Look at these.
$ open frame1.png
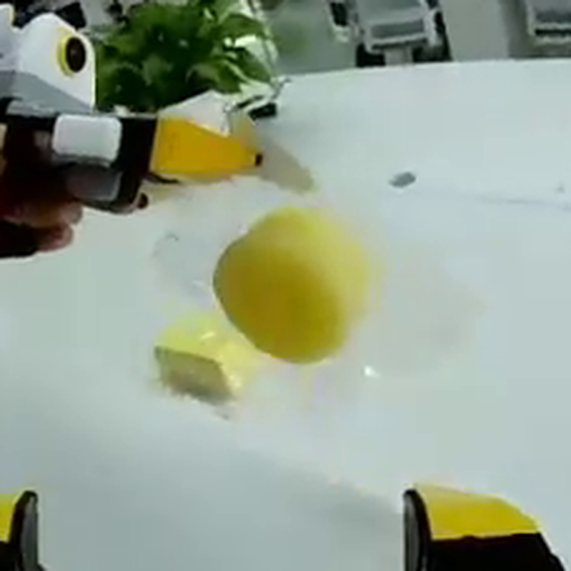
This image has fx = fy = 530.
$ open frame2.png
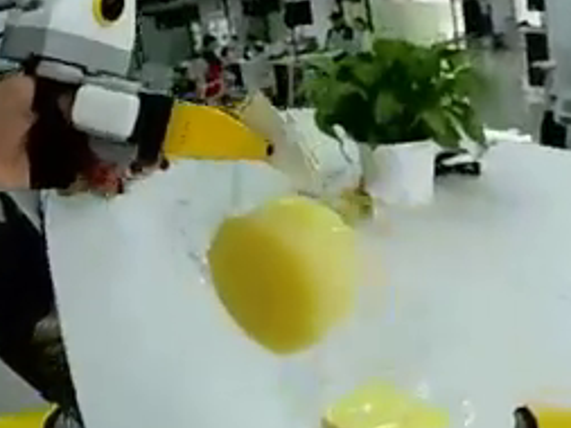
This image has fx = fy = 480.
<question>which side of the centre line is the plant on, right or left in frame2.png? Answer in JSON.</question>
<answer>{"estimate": "right"}</answer>
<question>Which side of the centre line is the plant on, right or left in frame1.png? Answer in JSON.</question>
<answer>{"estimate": "left"}</answer>
